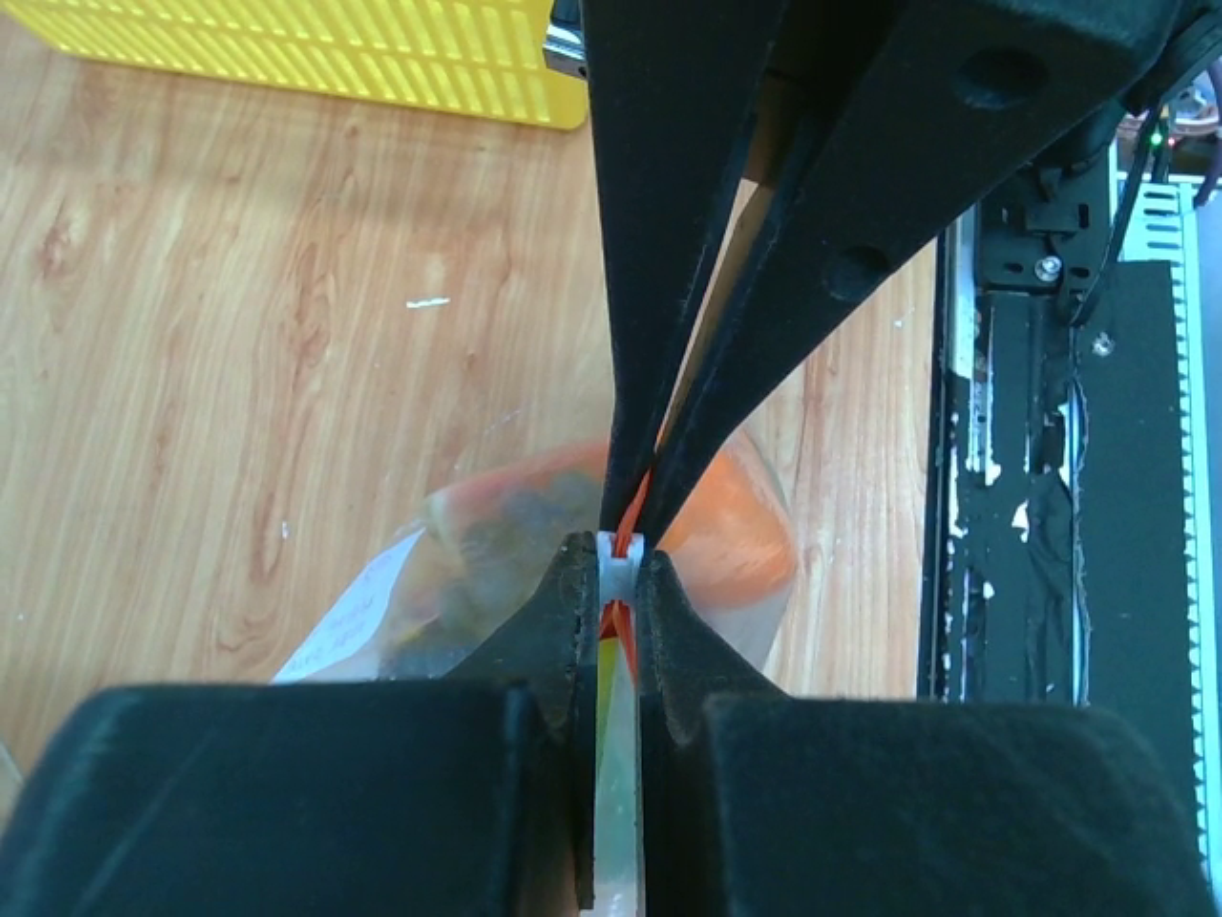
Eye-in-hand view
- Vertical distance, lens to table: 399 millimetres
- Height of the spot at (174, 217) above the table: 0 millimetres
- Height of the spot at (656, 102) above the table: 330 millimetres
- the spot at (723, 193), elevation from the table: 318 millimetres
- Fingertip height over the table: 250 millimetres
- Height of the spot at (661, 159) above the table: 322 millimetres
